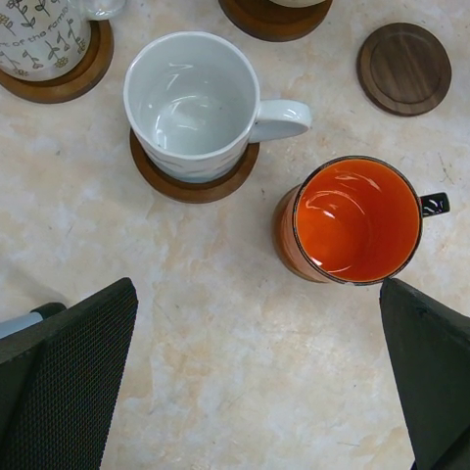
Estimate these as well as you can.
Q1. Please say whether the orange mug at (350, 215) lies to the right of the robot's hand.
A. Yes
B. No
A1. A

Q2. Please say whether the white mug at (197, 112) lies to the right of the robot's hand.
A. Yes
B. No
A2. B

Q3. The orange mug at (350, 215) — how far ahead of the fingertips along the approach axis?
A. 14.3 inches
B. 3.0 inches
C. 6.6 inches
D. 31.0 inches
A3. C

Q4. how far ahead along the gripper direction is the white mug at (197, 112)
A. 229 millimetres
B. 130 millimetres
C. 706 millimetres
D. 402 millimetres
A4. A

